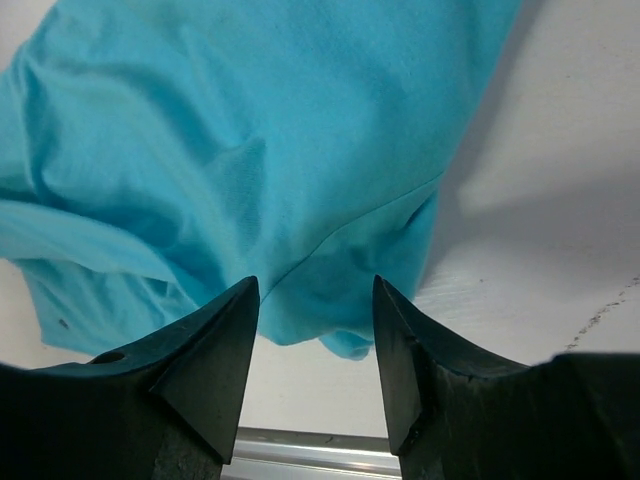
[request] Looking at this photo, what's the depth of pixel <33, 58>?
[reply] About 21 centimetres
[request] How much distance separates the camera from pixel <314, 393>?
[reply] About 24 centimetres
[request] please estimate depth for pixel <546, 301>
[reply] About 16 centimetres
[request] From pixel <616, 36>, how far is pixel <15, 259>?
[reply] About 42 centimetres
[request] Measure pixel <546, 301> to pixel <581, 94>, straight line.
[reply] About 8 centimetres
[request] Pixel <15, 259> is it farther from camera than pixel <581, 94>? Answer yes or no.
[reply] Yes
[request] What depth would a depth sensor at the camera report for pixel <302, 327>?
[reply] About 15 centimetres
